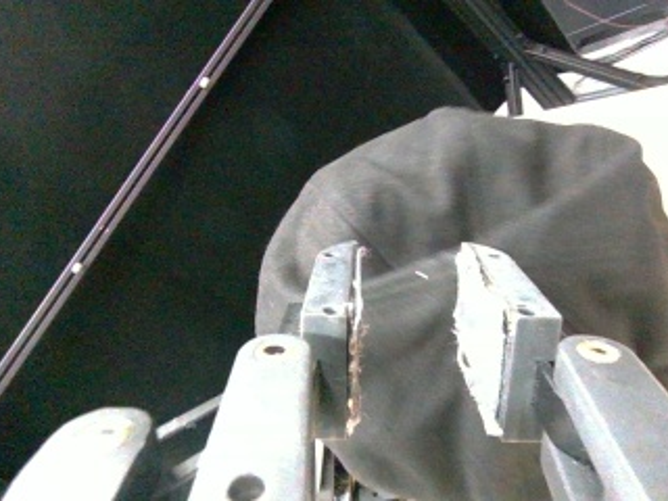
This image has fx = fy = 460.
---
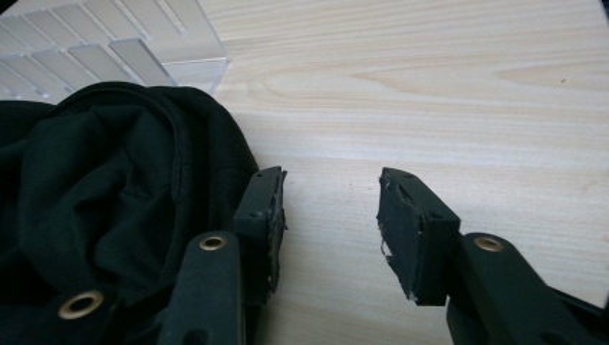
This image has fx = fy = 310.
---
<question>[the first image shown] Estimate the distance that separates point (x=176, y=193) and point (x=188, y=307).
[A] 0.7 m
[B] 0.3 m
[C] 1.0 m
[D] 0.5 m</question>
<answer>B</answer>
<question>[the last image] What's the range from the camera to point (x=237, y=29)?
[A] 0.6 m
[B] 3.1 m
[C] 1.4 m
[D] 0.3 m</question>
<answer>D</answer>
